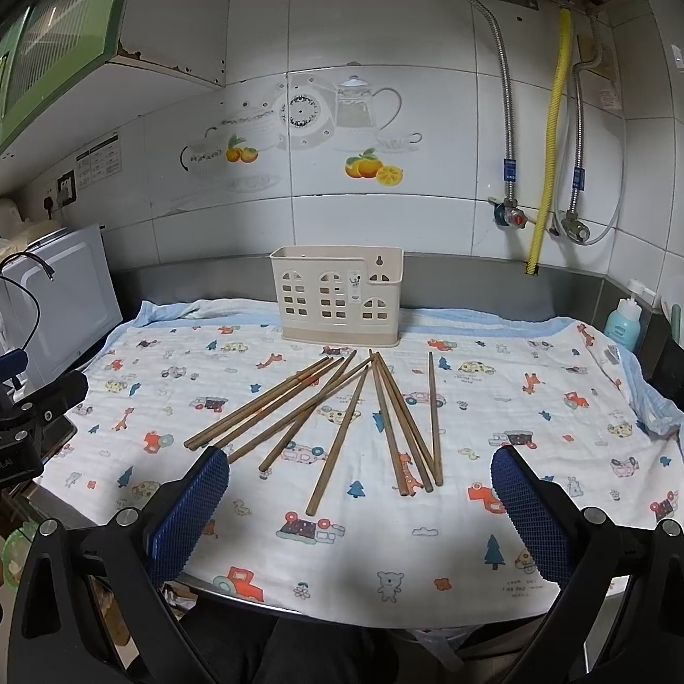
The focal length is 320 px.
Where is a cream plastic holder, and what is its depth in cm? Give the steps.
Position in the image: (338, 295)
Edge pixels: (276, 293), (399, 297)
Apparent size = sqrt((399 - 276)^2 + (297 - 293)^2) = 123 px
Real size ≈ 18.8 cm
Depth = focal length * real size / apparent size = 320 * 18.8 / 123 = 48.9 cm
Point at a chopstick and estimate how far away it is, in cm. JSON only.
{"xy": [318, 492], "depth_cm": 28.1}
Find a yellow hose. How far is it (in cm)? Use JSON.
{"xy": [549, 169], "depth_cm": 41.5}
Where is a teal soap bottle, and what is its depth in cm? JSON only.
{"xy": [622, 329], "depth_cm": 40.6}
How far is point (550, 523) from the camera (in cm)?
6.6
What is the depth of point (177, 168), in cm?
49.7
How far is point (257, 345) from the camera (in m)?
0.514
